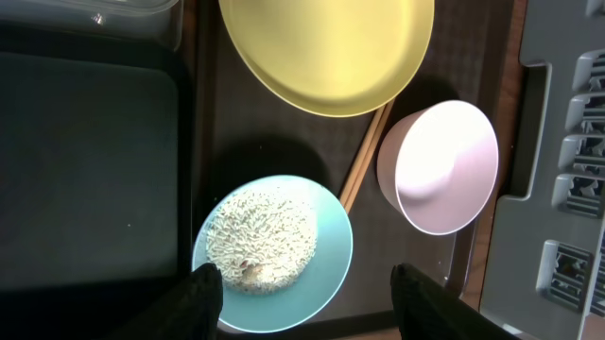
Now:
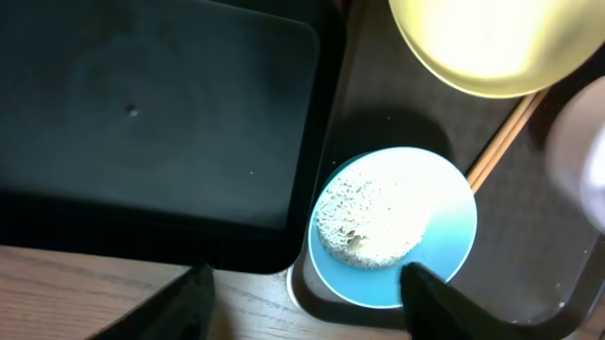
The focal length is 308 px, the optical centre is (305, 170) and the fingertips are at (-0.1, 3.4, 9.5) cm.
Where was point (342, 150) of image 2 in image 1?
[222, 185]
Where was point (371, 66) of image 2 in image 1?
[233, 101]
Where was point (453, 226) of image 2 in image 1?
[336, 237]
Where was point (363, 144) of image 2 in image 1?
[240, 176]
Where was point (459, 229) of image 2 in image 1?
[341, 239]
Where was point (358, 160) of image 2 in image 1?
[238, 191]
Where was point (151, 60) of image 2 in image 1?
out of view
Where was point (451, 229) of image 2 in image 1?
[334, 240]
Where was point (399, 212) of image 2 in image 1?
[287, 233]
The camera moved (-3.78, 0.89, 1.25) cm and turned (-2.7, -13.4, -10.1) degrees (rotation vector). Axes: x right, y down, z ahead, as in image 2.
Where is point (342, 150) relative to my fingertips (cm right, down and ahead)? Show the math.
Match in image 1: (222, 185)
Lens distortion: small
Without the rotation = (222, 185) rotated by (2.7, 13.4, 10.1) degrees = (296, 162)
Disparity in x = 296 − 342 = -46 px
Pixels from centre = 296 − 305 = -9 px
Depth = (focal length × move right − pixels from centre × move ahead) / disparity = (308 × (-3.78) − (-9) × 1.25) / (-46) = (-1164.24 − (-11.25)) / (-46) = -1152.99 / (-46) = 25.1 cm
Right of the camera = (x − centre x) × depth / focal length = (342 − 305) × 25.1 / 308 = 3.0 cm
Down from the camera = (y − centre y) × depth / focal length = (150 − 170) × 25.1 / 308 = -1.6 cm
Offset = (right, down, depth) − fingertips = (3.0, -1.6, 25.1) − (-0.1, 3.4, 9.5) = (3.1, -5.0, 15.6) cm
Would the fingertips close on that exact spot? no
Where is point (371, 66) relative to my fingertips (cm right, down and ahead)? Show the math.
Match in image 1: (233, 101)
Lens distortion: small
Without the rotation = (233, 101) rotated by (2.7, 13.4, 10.1) degrees = (320, 82)
Disparity in x = 320 − 371 = -51 px
Pixels from centre = 320 − 305 = 15 px
Depth = (focal length × move right − pixels from centre × move ahead) / disparity = (308 × (-3.78) − 15 × 1.25) / (-51) = (-1164.24 − 18.75) / (-51) = -1182.99 / (-51) = 23.2 cm
Right of the camera = (x − centre x) × depth / focal length = (371 − 305) × 23.2 / 308 = 5.0 cm
Down from the camera = (y − centre y) × depth / focal length = (66 − 170) × 23.2 / 308 = -7.8 cm
Offset = (right, down, depth) − fingertips = (5.0, -7.8, 23.2) − (-0.1, 3.4, 9.5) = (5.1, -11.2, 13.7) cm
Would the fingertips close on that exact spot? no
